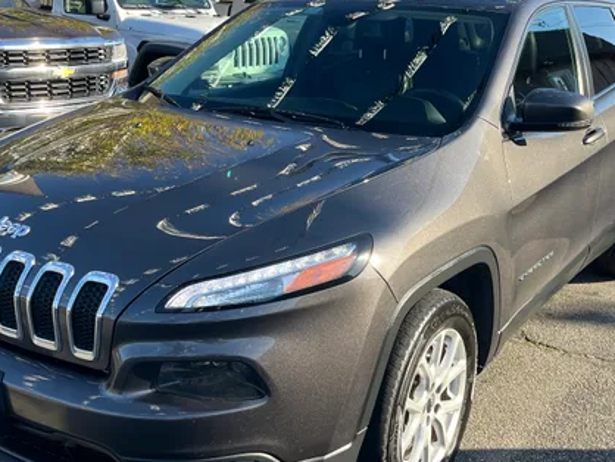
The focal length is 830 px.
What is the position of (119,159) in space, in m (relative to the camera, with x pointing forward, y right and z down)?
(2.89, -0.65, -0.25)

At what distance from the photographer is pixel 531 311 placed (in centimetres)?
355

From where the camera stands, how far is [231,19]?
13.8ft

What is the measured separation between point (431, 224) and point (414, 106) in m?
0.81

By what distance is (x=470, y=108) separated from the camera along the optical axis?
3115 millimetres

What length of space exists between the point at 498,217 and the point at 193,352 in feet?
4.30

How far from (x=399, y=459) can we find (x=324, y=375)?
1.76ft

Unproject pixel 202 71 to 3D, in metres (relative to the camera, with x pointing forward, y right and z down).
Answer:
(3.89, -0.49, -0.75)

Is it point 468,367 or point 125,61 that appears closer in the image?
point 468,367

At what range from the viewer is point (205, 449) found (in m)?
2.16

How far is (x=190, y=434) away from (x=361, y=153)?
1.19 m

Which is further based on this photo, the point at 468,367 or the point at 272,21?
the point at 272,21

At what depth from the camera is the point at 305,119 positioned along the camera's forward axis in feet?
10.8

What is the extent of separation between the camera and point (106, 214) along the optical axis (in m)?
2.45

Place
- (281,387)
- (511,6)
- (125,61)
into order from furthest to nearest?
1. (125,61)
2. (511,6)
3. (281,387)

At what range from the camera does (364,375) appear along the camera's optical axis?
7.71 feet

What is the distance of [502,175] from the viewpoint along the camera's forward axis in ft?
9.94

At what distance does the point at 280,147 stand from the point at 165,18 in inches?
297

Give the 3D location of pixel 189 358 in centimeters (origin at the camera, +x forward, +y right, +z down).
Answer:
(214, -31, 33)

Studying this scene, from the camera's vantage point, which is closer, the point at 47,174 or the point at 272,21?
the point at 47,174

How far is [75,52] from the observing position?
683 cm

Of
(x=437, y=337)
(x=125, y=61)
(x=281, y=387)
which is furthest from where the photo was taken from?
(x=125, y=61)

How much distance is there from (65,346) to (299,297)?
65cm
